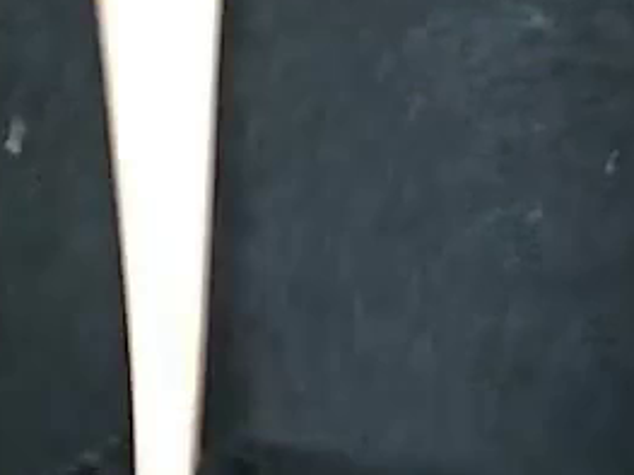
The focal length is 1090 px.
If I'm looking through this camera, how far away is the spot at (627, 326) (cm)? 12.4
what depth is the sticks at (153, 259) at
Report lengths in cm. 11.5
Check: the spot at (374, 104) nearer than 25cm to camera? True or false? true
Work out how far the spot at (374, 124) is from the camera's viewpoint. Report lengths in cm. 11.4
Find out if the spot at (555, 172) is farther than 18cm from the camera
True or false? false
